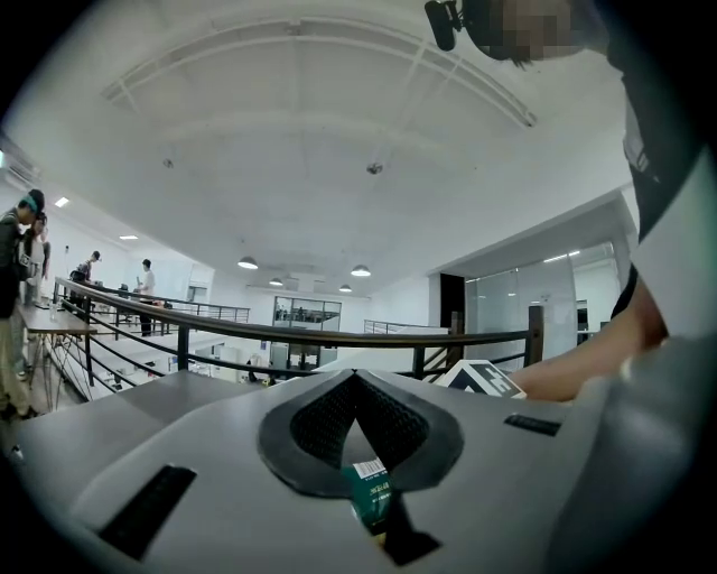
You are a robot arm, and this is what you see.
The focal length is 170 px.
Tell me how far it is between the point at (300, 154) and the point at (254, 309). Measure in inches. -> Just about 242.1 inches.
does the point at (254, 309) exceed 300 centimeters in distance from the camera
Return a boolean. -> True
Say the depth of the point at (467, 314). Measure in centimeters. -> 417.7 centimeters or so.
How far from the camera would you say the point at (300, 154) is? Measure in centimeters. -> That's 240.4 centimeters.
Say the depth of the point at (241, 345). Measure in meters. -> It's 6.700 meters away.
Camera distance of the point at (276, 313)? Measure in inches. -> Estimated at 268.9 inches.
